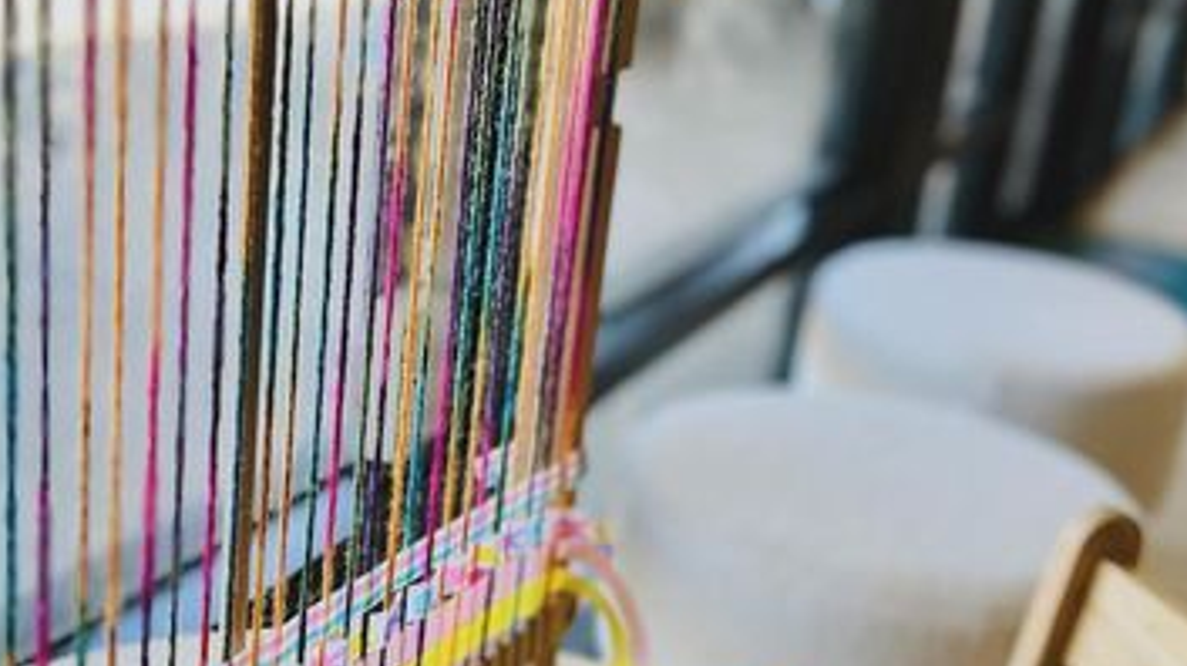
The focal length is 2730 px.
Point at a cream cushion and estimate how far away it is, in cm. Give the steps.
Location: (838, 549)
Endpoints: (617, 529), (1121, 502)
Size in pixels = √((1121 - 617)² + (529 - 502)²) = 505 px
Physical size ≈ 37.0 cm
Depth = focal length · physical size / size in pixels = 2730 · 37.0 / 505 = 200.0 cm
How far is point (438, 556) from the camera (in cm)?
137.7
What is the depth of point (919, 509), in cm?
205.3
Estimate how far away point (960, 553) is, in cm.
199.3
